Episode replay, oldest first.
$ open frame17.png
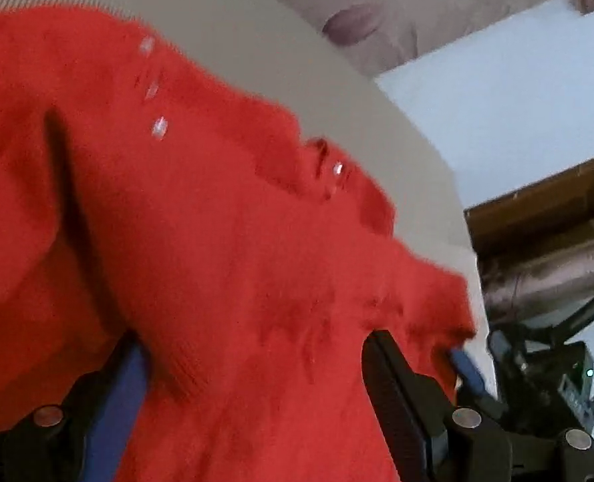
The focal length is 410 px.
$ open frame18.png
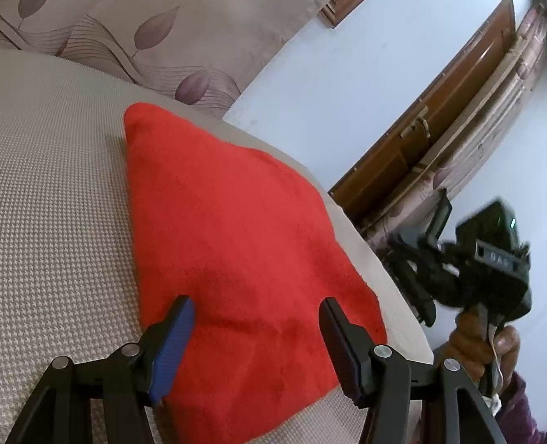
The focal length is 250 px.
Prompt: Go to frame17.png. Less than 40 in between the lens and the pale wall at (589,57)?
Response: Yes.

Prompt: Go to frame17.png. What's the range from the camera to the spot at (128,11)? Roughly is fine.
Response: 8 in.

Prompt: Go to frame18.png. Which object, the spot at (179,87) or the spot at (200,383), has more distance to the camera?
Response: The spot at (179,87).

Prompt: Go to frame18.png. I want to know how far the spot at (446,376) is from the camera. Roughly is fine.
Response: 2 in.

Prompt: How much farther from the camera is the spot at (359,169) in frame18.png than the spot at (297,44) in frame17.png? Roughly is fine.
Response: 22 in.

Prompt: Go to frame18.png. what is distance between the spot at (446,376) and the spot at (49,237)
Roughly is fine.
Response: 8 in.

